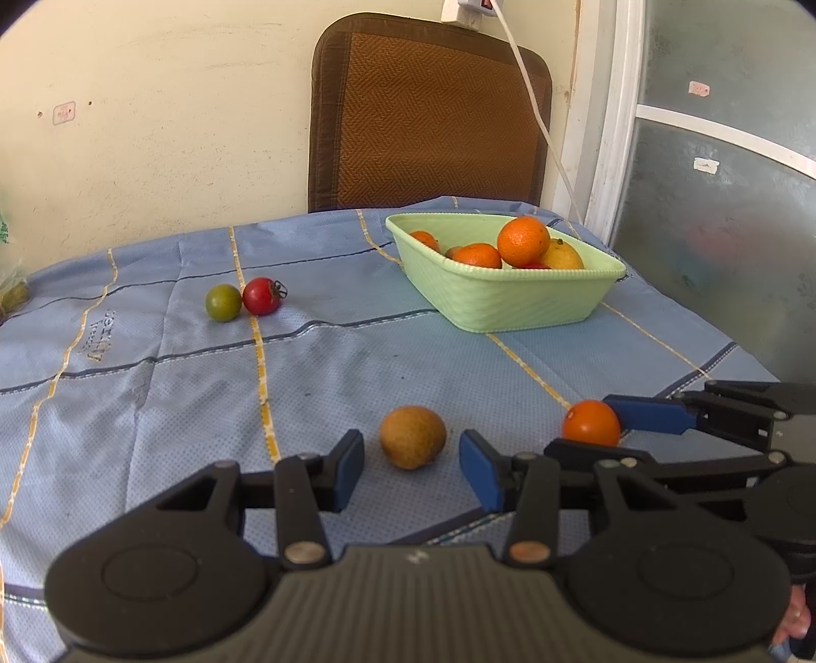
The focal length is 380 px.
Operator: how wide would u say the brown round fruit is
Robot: roughly 2.8 cm
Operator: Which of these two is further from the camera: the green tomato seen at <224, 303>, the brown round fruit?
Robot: the green tomato
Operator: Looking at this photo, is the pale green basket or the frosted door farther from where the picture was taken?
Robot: the frosted door
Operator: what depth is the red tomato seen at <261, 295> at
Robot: roughly 25.2 cm
